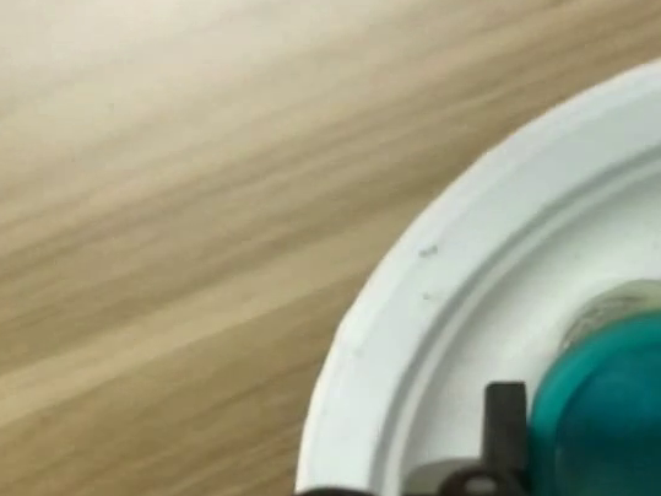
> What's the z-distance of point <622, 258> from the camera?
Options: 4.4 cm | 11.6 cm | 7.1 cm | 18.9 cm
18.9 cm
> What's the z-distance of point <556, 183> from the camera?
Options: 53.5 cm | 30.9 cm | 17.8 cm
17.8 cm
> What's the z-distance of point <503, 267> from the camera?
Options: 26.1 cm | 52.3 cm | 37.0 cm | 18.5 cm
18.5 cm
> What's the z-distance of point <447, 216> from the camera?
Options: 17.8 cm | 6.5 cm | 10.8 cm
17.8 cm
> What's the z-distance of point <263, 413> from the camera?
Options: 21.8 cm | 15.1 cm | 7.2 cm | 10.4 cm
21.8 cm
